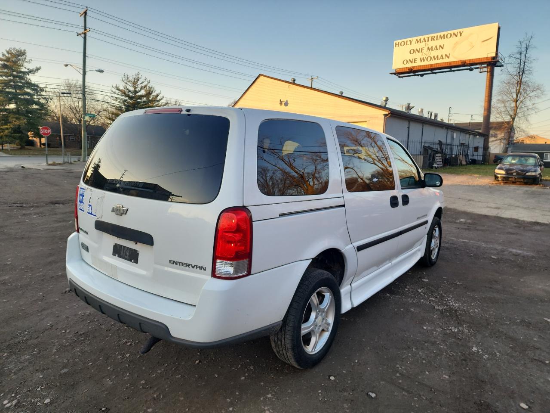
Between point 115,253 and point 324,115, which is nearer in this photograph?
point 115,253

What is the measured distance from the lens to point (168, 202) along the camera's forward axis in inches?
84.9

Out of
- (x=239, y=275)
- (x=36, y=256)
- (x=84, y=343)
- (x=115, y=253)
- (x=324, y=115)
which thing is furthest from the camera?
(x=324, y=115)

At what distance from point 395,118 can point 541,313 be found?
2454 cm

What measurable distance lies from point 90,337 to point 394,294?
3279 mm

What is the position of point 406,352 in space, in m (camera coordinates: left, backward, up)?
(-1.12, -2.90, -1.25)

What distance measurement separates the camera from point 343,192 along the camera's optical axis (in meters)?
2.88

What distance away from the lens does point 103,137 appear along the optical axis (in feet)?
9.65

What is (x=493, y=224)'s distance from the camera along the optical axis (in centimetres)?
867

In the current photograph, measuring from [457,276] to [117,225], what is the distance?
4.49 m

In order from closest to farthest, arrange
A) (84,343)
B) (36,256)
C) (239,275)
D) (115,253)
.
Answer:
(239,275) < (115,253) < (84,343) < (36,256)

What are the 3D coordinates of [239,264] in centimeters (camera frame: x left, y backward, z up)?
(21, -203, -35)

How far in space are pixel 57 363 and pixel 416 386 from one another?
2.74 metres

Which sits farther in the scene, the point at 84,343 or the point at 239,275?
the point at 84,343

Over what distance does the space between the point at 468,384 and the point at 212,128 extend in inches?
102

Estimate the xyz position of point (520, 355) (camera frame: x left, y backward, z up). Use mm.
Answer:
(-2097, -2882, -1272)

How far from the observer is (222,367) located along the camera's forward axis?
2665 millimetres

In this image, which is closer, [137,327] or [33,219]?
[137,327]

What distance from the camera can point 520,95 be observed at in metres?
46.9

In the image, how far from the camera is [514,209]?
1090 centimetres

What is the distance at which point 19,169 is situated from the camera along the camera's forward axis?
67.6 feet

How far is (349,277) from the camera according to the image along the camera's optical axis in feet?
9.96

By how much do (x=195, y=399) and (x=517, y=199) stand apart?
47.4ft
